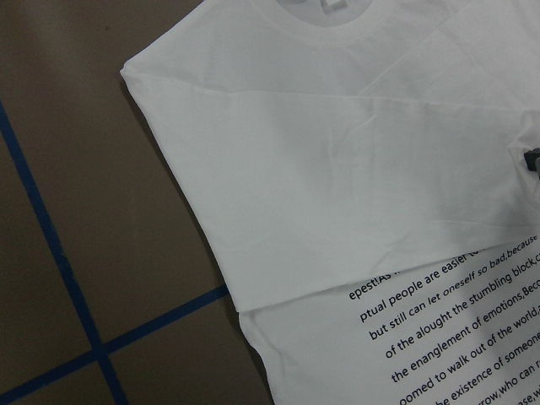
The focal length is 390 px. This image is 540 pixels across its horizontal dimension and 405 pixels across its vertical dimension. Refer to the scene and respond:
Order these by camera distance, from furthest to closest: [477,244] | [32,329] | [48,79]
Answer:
[477,244] > [48,79] > [32,329]

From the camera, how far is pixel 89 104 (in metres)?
0.38

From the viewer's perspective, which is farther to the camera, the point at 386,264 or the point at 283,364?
the point at 386,264

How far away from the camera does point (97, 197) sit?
364 mm

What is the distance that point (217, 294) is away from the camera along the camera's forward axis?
363 mm

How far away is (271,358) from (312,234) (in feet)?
0.40

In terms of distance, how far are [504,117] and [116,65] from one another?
0.43 metres

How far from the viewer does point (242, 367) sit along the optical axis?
35.6 cm

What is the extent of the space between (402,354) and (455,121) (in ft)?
0.84

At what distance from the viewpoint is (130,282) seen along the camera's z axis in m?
0.35

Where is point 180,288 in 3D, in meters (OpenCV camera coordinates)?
(-0.083, 0.077, 0.359)

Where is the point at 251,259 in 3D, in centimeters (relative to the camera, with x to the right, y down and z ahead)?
(-1.7, 5.2, 37.0)

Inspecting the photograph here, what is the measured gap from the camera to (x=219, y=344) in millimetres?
356

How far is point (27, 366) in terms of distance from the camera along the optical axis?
328mm

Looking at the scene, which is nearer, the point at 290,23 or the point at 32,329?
the point at 32,329

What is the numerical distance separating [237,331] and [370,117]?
25.8cm

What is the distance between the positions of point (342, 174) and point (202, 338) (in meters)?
0.21

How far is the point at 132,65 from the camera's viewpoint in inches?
15.36

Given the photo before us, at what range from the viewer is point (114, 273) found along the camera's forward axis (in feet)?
1.16

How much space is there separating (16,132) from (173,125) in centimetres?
14.2

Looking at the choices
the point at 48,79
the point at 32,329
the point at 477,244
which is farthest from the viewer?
the point at 477,244

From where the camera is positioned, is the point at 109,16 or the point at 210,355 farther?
the point at 109,16

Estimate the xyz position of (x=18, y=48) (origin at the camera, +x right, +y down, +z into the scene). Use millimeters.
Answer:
(-243, -151, 376)
